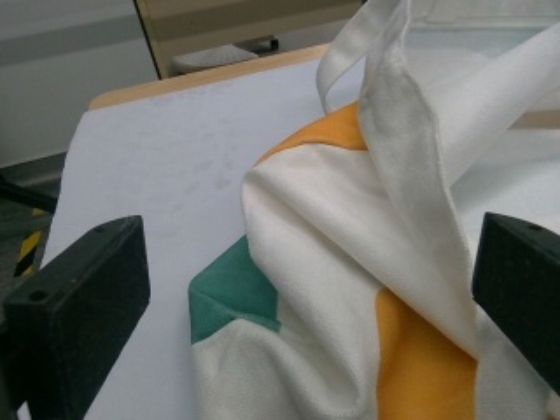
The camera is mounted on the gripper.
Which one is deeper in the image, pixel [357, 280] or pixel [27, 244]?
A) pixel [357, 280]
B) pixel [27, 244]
B)
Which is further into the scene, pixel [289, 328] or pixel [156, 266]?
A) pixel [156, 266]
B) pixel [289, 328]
A)
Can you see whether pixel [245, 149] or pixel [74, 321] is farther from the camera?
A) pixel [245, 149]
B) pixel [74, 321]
A)
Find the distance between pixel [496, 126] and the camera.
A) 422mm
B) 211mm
B)
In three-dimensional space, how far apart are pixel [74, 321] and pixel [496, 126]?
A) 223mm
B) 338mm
A)
